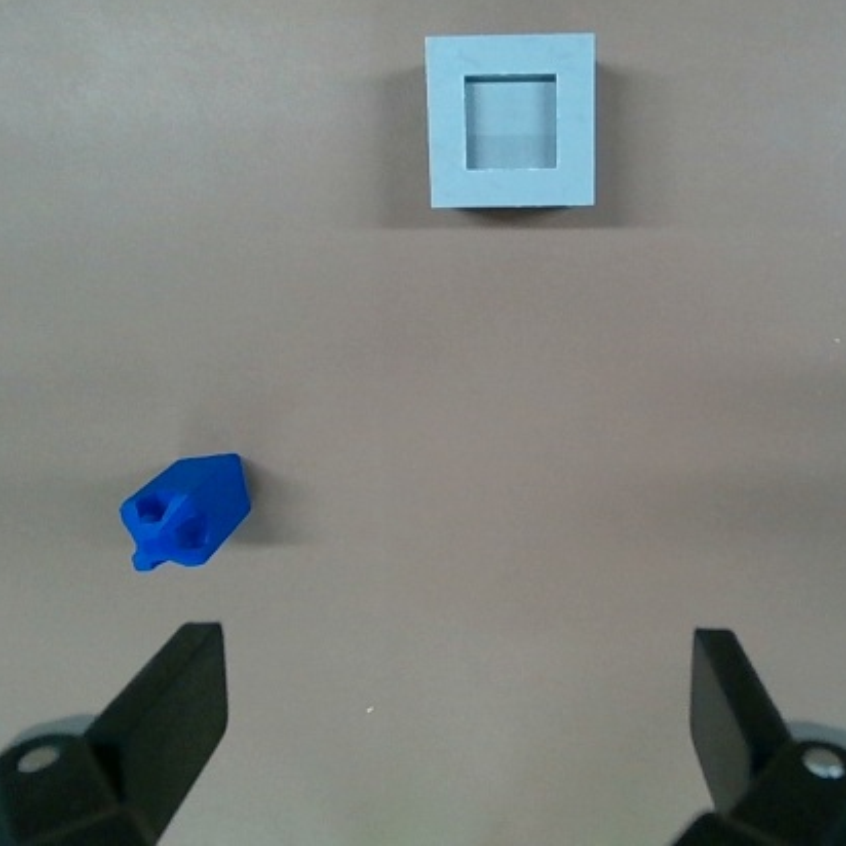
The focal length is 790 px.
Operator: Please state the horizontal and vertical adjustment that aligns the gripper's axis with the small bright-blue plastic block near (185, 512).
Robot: Go 195 millimeters to the left and 83 millimeters down.
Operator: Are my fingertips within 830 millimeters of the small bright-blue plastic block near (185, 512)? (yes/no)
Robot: yes
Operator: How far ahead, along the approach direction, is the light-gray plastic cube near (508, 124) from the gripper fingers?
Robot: 303 millimeters in the pointing direction.
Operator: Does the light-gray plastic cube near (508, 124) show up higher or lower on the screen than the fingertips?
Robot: In the shot, the light-gray plastic cube near (508, 124) appears higher than the fingertips.
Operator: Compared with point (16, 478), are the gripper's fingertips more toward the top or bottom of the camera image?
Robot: The gripper's fingertips are closer to the bottom edge than point (16, 478).
